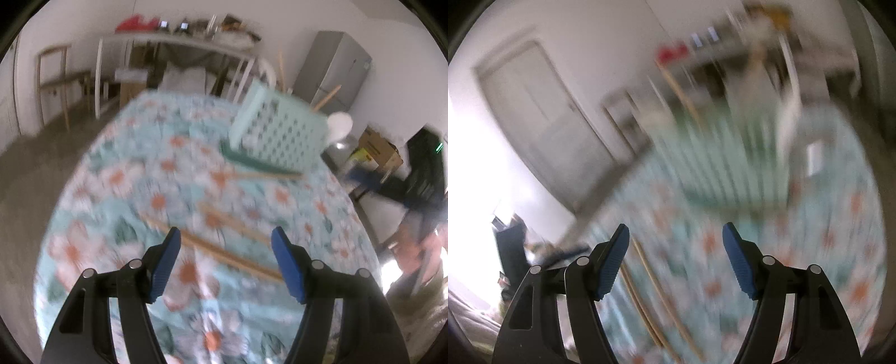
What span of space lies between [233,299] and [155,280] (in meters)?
0.109

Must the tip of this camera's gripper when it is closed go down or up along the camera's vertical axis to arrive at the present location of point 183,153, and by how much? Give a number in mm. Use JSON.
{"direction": "up", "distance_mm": 86}

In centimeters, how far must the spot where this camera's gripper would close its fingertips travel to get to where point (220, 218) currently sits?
7.2

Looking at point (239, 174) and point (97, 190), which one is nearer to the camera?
point (97, 190)

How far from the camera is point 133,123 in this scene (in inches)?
11.31

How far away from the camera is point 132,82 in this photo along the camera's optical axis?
1021 mm

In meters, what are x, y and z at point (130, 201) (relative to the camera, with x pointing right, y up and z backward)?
(-0.104, -0.014, -0.173)

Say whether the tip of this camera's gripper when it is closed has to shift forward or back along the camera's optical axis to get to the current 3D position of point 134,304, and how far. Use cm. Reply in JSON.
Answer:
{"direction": "back", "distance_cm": 8.3}

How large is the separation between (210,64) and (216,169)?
6.509ft

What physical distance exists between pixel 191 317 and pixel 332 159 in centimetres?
251.8

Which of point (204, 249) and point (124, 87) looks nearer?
point (204, 249)

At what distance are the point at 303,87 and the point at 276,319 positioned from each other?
2402mm

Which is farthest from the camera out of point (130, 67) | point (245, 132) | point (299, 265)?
point (130, 67)

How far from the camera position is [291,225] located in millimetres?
233

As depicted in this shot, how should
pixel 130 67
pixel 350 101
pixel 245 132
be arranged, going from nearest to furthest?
pixel 245 132
pixel 130 67
pixel 350 101

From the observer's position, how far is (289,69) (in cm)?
183.4

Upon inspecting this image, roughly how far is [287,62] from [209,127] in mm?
2317

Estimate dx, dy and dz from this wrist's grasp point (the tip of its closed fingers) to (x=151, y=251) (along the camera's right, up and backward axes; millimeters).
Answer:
(-39, 1, 48)

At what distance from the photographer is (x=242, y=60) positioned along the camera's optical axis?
1243mm

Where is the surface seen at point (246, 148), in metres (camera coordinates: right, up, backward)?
(0.038, 0.068, -0.285)

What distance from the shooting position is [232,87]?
1.470 metres

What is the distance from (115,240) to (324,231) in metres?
0.302

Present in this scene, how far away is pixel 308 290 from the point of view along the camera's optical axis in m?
0.058

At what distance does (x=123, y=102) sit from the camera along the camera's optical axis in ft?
3.669

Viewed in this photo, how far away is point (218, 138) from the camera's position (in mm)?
326

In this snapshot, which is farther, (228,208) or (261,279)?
(228,208)

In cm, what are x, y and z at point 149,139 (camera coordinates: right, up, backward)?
(-12.8, 8.4, -26.7)
